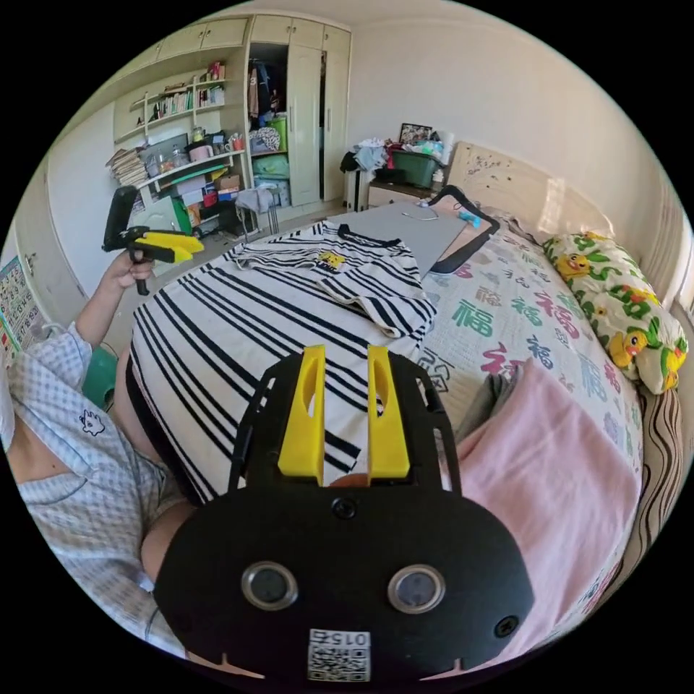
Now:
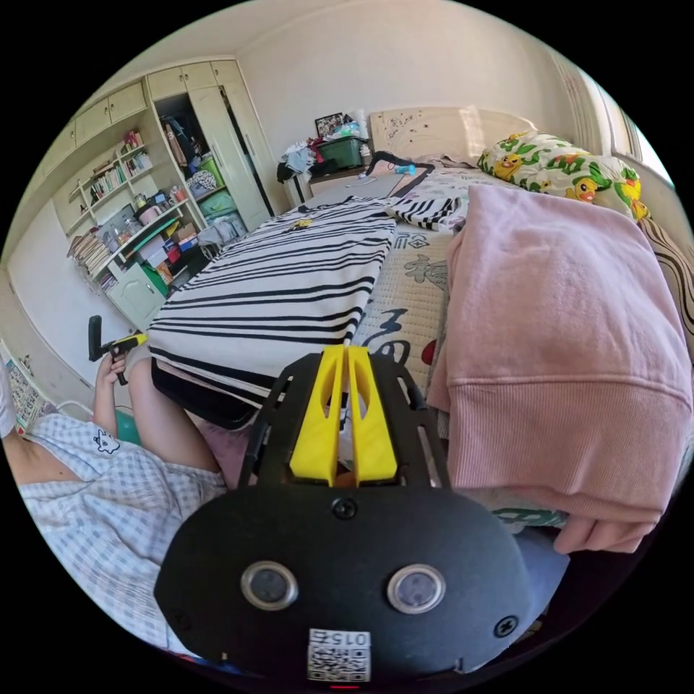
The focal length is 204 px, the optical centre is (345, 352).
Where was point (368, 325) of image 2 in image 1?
hidden
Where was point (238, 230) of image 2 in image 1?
[283, 199]
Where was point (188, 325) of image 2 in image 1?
[166, 357]
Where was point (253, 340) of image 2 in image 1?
[218, 446]
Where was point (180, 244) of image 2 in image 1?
[219, 193]
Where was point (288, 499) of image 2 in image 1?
on the gripper
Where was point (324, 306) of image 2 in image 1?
hidden
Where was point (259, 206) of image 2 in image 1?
[313, 184]
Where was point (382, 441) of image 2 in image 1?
moved
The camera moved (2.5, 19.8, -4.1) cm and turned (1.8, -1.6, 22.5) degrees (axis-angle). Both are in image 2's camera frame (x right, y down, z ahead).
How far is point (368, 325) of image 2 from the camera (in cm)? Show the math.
Match in image 1: hidden, so can't triangulate
Depth: about 24.0 cm
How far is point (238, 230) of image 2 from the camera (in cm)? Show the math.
Match in image 1: (283, 199)
Lens distortion: too large to triangulate
Depth: about 213.5 cm
